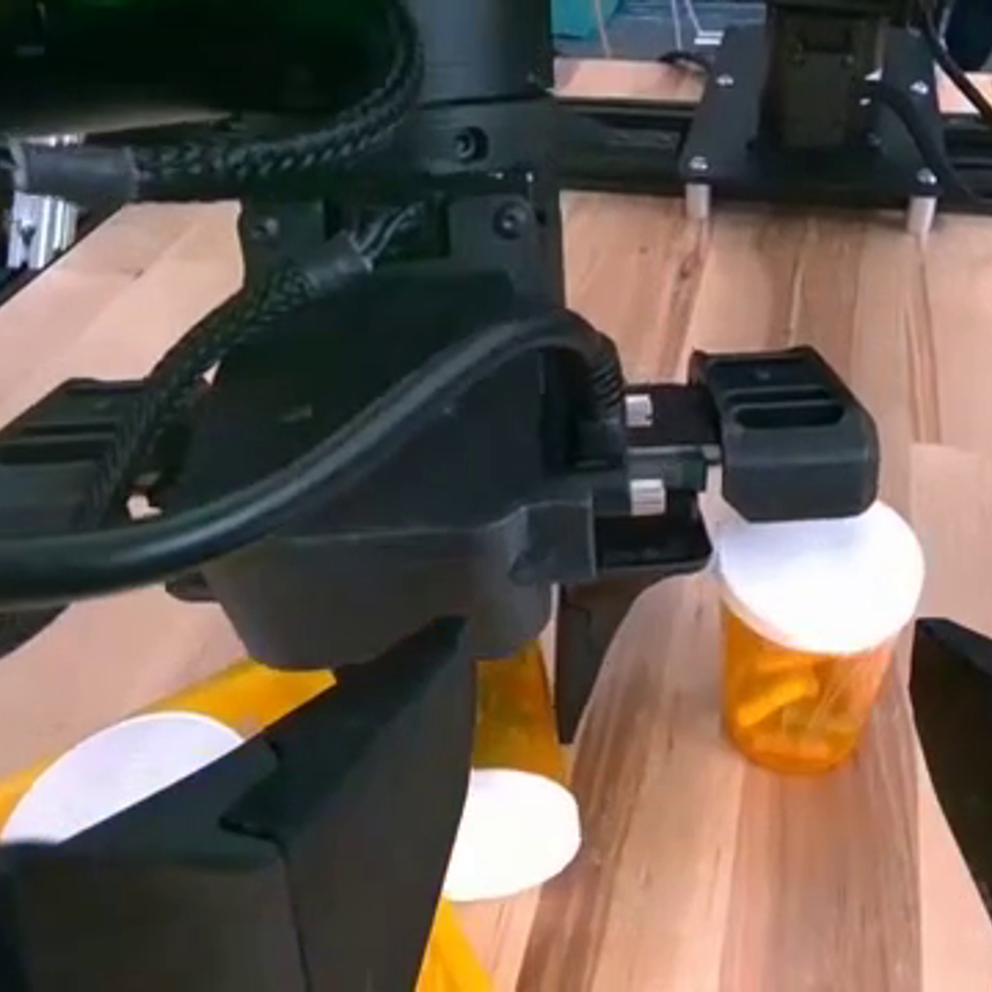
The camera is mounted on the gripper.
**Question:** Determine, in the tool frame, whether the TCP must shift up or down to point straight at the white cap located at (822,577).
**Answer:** Down

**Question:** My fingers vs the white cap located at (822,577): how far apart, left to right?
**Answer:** 3.2 centimeters to the right

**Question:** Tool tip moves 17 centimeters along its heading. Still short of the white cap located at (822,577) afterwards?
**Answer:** No

